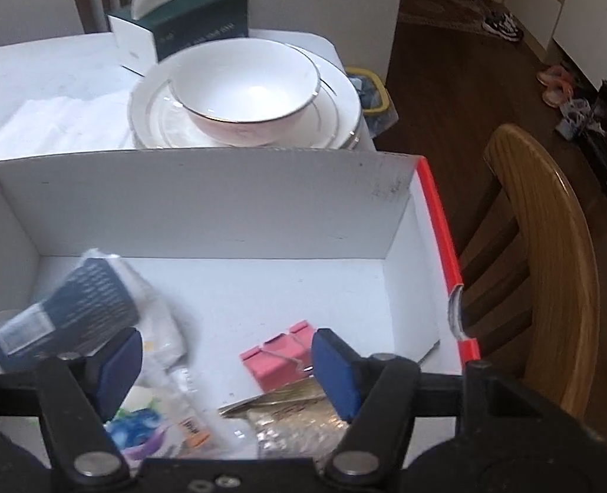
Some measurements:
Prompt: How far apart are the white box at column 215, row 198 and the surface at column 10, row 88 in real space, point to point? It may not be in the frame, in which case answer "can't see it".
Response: 39.5 centimeters

